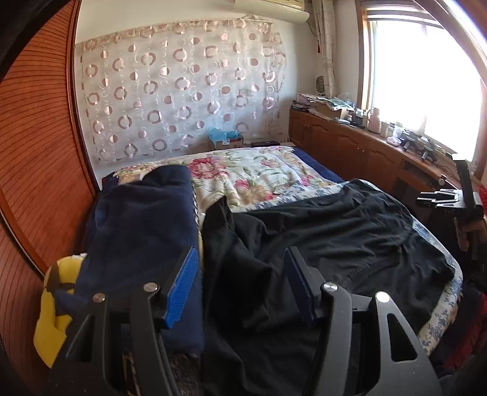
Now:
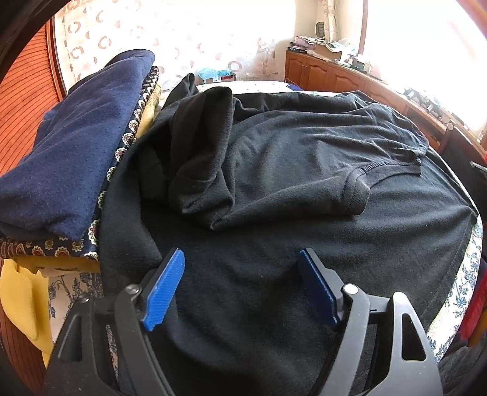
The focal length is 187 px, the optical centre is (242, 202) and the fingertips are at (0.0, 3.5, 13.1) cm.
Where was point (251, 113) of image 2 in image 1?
[273, 236]
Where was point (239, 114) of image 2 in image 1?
[264, 237]
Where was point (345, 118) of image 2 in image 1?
[343, 226]
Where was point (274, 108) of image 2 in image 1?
[289, 228]
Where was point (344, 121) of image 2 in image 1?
[341, 229]
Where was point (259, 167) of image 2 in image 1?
[281, 288]
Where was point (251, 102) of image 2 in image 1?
[272, 223]
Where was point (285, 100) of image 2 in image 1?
[298, 219]
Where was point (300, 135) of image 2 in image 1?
[308, 253]
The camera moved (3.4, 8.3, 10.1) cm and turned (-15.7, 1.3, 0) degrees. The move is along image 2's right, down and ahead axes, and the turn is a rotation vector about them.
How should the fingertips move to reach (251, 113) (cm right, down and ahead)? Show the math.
Match in image 1: (273, 236)
Lens distortion: too large to triangulate
Depth by eye ~ 21.9 cm
Right of the camera ~ 1.2 cm
Down from the camera ~ -11.3 cm
Offset = (right, down, depth) - fingertips = (1.2, -11.3, 21.9) - (0.0, 3.5, 13.1) = (1.2, -14.8, 8.8) cm
Between the fingers? no
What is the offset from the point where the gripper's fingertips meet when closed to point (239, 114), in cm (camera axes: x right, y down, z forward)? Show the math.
Match in image 1: (264, 237)
Lens distortion: too large to triangulate
Depth by eye ~ 21.6 cm
Right of the camera ~ -0.4 cm
Down from the camera ~ -11.0 cm
Offset = (right, down, depth) - fingertips = (-0.4, -11.0, 21.6) - (0.0, 3.5, 13.1) = (-0.4, -14.5, 8.5) cm
Between the fingers? no
